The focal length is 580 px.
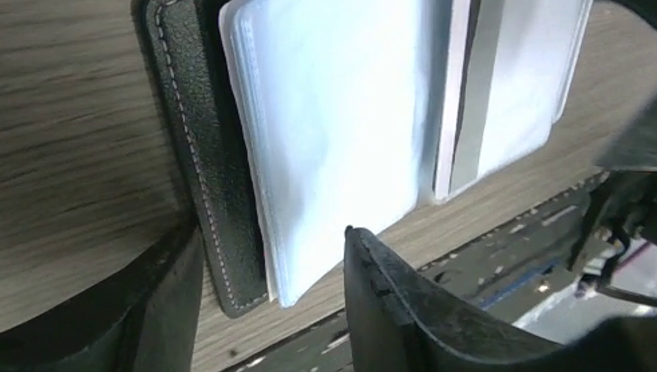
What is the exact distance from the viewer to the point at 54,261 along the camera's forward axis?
123 millimetres

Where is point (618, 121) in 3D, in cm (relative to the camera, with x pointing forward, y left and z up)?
(33.1, -15.9, 3.6)

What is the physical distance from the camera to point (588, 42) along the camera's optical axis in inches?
9.71

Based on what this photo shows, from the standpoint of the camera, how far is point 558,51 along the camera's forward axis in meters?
0.194

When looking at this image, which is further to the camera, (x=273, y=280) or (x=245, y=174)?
(x=273, y=280)

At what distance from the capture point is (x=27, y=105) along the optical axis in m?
0.099

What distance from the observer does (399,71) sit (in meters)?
0.152

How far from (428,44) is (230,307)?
9.3 centimetres

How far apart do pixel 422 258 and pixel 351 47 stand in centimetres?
13.9

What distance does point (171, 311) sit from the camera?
10.7 cm

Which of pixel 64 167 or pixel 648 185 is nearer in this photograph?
pixel 64 167

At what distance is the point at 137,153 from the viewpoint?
12.2 cm

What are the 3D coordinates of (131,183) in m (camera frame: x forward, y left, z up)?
(0.125, 0.044, 0.000)

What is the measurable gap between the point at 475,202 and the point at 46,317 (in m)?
0.206

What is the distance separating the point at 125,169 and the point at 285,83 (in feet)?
0.130

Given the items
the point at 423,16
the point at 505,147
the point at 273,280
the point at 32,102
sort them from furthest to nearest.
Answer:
the point at 505,147
the point at 273,280
the point at 423,16
the point at 32,102

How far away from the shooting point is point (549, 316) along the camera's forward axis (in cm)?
46.3

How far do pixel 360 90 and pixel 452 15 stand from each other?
30mm

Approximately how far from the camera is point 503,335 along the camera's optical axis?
0.254 ft

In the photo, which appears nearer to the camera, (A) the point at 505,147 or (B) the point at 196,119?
(B) the point at 196,119

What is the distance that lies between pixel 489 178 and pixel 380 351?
176mm

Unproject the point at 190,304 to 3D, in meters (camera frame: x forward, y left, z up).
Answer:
(0.129, 0.031, -0.027)

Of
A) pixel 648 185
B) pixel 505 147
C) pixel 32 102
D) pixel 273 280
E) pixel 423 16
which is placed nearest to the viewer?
pixel 32 102
